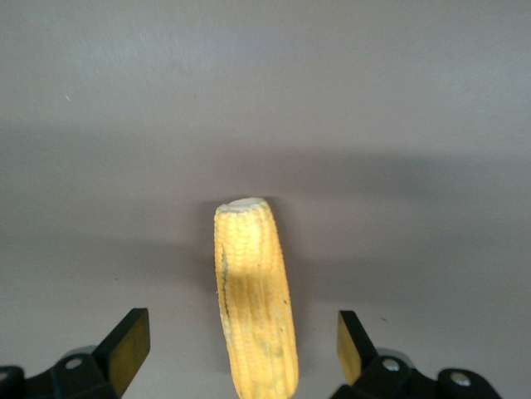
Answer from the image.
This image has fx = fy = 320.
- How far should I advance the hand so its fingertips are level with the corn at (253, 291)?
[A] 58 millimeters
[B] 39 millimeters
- [B] 39 millimeters
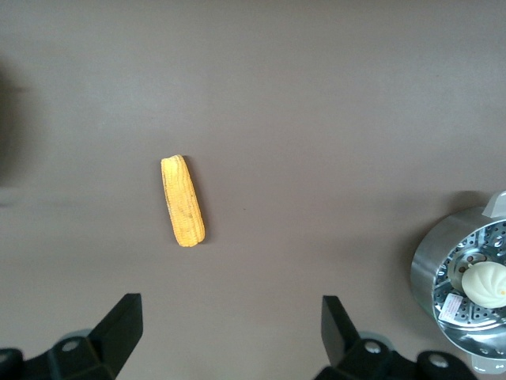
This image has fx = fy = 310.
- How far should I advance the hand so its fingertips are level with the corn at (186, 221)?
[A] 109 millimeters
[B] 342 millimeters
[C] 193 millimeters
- [B] 342 millimeters
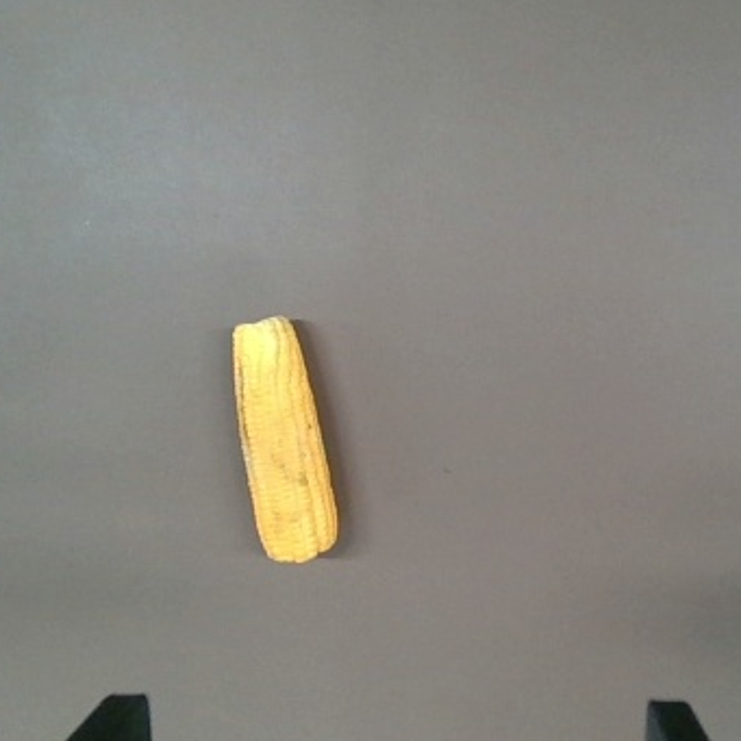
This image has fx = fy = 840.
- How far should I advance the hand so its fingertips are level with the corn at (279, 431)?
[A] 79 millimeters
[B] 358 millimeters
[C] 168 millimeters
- [B] 358 millimeters
